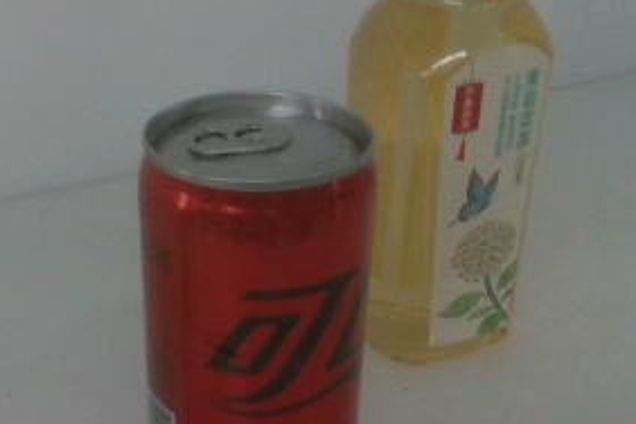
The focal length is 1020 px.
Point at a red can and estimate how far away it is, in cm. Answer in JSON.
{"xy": [255, 172], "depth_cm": 22.2}
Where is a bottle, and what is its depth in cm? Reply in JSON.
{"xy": [452, 50], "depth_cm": 34.4}
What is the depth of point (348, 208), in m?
0.224
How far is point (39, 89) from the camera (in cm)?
54.1
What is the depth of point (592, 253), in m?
0.471
